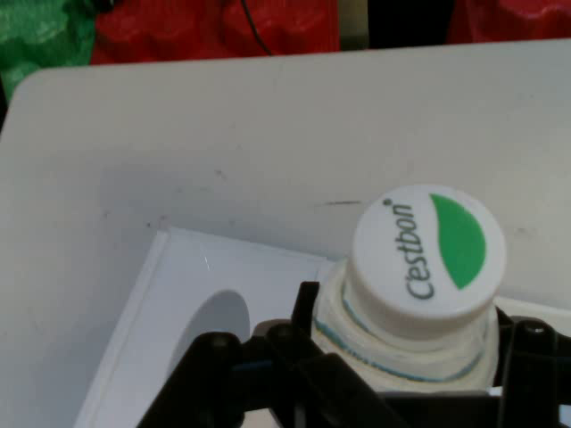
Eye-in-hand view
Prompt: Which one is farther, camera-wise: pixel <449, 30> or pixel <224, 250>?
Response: pixel <449, 30>

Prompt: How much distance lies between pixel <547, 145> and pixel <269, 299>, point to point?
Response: approx. 0.279 m

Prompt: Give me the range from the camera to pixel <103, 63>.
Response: approx. 0.638 m

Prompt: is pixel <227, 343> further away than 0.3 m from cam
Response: no

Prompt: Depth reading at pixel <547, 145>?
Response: approx. 0.438 m

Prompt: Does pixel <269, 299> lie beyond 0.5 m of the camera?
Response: no

